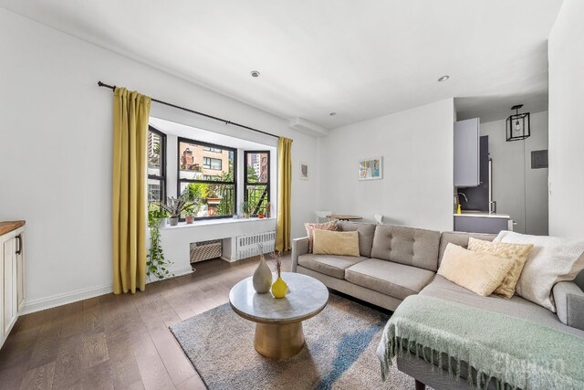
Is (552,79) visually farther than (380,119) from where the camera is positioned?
No

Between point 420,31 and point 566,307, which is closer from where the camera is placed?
point 566,307

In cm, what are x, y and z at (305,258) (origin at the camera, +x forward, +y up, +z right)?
(260, -76, 16)

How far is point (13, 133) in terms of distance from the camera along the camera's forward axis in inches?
76.4

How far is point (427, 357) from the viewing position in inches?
42.4

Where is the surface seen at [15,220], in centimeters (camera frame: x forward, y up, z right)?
(196, -23, -249)

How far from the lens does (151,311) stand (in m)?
2.09

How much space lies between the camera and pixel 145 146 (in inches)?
101

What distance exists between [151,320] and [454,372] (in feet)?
7.37

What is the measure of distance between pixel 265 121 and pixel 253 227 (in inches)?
79.1

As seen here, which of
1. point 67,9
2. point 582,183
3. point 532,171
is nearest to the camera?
point 582,183

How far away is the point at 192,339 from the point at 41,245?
70.0 inches

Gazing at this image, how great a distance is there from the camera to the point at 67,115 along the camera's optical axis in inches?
86.1

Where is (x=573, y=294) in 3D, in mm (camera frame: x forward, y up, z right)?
(1209, -553, 1564)

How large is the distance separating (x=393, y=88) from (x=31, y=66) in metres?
4.13

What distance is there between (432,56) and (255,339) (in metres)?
3.36

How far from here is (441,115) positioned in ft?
11.7

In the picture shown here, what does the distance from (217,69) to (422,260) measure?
10.7ft

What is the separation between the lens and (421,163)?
379 centimetres

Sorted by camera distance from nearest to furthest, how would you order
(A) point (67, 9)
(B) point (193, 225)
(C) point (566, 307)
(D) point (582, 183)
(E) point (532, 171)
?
(C) point (566, 307) < (D) point (582, 183) < (A) point (67, 9) < (B) point (193, 225) < (E) point (532, 171)

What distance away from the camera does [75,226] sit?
2240mm

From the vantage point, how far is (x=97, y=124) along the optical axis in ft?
7.72

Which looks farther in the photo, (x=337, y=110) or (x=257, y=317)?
(x=337, y=110)
